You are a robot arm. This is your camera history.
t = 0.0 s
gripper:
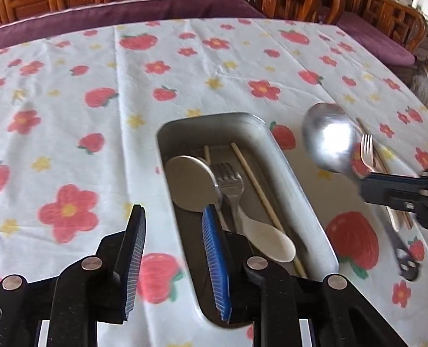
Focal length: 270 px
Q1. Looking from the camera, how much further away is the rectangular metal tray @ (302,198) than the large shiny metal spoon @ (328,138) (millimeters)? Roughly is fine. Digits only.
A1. 69

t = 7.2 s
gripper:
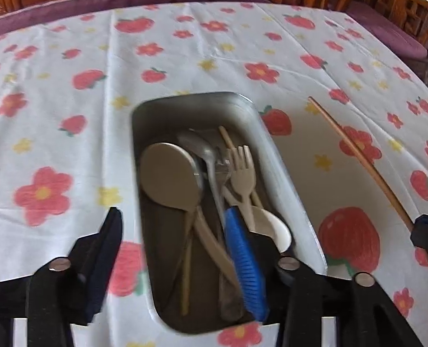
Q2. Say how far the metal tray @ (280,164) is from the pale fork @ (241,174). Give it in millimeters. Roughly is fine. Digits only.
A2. 52

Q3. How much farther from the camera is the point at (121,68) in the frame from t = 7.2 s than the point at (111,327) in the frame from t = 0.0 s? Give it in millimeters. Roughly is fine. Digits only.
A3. 170

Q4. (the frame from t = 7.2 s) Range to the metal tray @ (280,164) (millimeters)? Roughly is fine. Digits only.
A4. 220

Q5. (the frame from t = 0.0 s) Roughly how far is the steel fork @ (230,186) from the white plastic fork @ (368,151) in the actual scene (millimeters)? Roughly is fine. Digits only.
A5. 235

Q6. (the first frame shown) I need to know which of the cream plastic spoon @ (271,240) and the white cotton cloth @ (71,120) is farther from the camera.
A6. white cotton cloth

